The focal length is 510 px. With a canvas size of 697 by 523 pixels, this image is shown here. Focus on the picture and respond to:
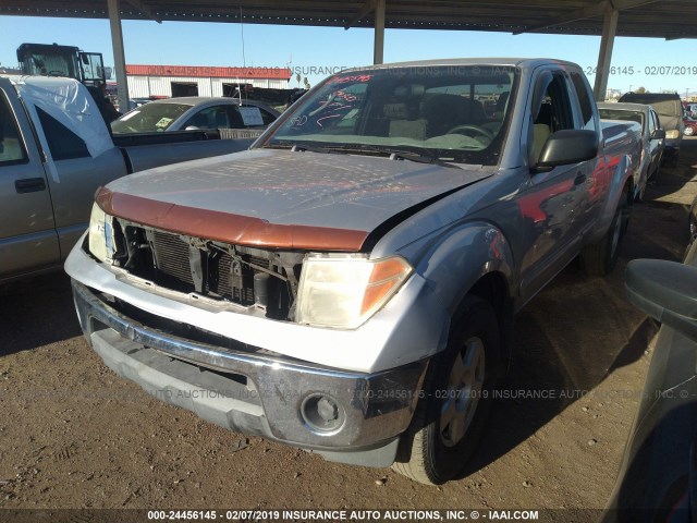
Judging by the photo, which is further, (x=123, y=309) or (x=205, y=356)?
(x=123, y=309)

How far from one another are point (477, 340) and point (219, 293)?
1131 millimetres

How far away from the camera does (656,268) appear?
143 centimetres

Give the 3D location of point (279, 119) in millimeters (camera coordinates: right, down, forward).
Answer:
(-486, -999, 3602)

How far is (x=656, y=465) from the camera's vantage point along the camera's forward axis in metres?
1.18

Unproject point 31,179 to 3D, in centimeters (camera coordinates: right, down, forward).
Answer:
(-228, -59, 368)

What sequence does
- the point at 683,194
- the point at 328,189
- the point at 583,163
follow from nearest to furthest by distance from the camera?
the point at 328,189
the point at 583,163
the point at 683,194

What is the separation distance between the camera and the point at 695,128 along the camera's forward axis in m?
25.6

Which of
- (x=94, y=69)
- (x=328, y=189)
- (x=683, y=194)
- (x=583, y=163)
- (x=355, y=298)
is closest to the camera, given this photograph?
(x=355, y=298)

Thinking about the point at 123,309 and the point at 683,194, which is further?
the point at 683,194

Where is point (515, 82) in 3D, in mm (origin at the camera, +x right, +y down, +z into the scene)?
(955, -1023, 2926)

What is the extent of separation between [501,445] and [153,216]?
200cm

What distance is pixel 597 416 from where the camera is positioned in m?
2.84

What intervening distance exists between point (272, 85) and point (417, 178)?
35704mm

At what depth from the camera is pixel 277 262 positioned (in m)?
1.85

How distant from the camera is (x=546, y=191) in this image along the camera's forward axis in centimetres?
293

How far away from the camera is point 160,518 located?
2109 millimetres

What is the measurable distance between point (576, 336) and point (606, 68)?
24.8 meters

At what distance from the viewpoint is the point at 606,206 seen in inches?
171

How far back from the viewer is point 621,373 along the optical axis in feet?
10.9

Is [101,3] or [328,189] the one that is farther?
[101,3]

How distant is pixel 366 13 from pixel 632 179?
2050 centimetres

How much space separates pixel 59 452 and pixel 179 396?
0.97 metres
